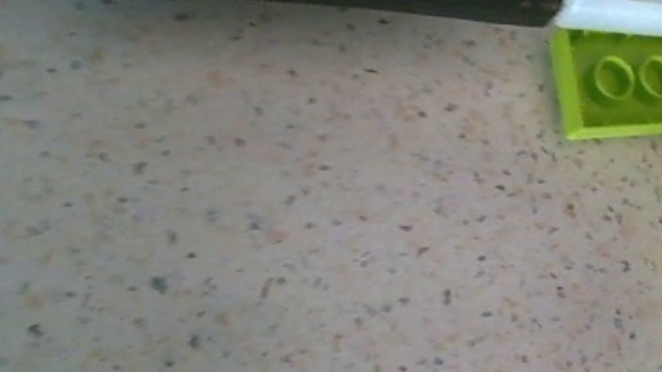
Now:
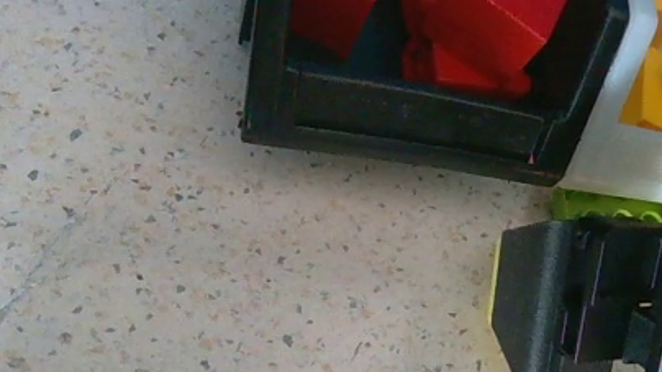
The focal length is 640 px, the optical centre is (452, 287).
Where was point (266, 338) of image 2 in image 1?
[126, 284]
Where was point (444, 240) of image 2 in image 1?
[391, 118]
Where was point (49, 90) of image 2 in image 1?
out of view
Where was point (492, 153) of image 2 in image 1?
out of view
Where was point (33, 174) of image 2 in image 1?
out of view
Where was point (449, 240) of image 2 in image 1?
[399, 118]
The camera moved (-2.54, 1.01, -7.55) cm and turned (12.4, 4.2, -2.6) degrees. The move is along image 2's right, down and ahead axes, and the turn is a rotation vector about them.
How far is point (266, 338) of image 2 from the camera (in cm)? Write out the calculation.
Same point in image 1: (126, 284)
Lens distortion: small
With the camera's turn undone = (126, 284) rotated by (-12.4, -4.2, 2.6) degrees = (54, 410)
Shift in x = 54 - 266 = -212 px
Pixels from centre = 54 - 452 = -398 px
Depth = (focal length · move right - pixels from centre · move ahead) / shift = (640 · (-2.54) - (-398) · (-7.55)) / (-212) = (-1625.6 - 3004.9) / (-212) = -4630.5 / (-212) = 21.8 cm
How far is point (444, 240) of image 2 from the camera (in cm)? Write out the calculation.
Same point in image 1: (391, 118)
Lens distortion: small
With the camera's turn undone = (391, 118) rotated by (-12.4, -4.2, 2.6) degrees = (350, 256)
Shift in x = 350 - 444 = -94 px
Pixels from centre = 350 - 452 = -102 px
Depth = (focal length · move right - pixels from centre · move ahead) / shift = (640 · (-2.54) - (-102) · (-7.55)) / (-94) = (-1625.6 - 770.1) / (-94) = -2395.7 / (-94) = 25.5 cm
